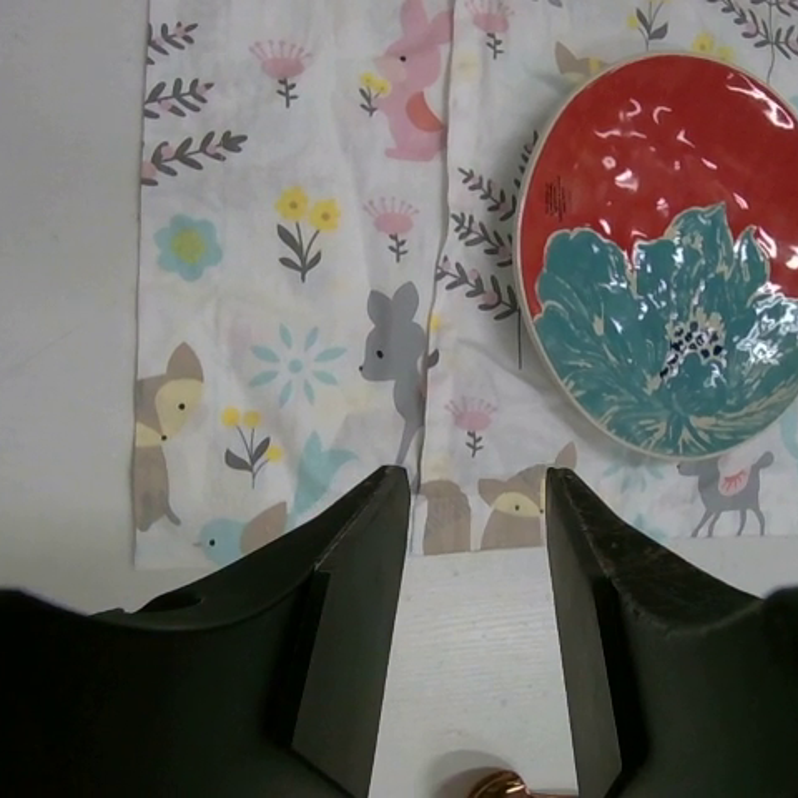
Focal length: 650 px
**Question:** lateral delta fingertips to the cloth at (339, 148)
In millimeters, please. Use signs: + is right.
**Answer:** -65

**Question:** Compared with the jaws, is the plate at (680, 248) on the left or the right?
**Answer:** right

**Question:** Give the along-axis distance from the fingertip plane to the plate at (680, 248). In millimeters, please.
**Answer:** 215

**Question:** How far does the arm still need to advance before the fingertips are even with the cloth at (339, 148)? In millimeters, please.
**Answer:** 196

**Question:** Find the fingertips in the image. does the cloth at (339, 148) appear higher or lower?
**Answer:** higher

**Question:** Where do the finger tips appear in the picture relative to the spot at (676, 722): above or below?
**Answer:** above

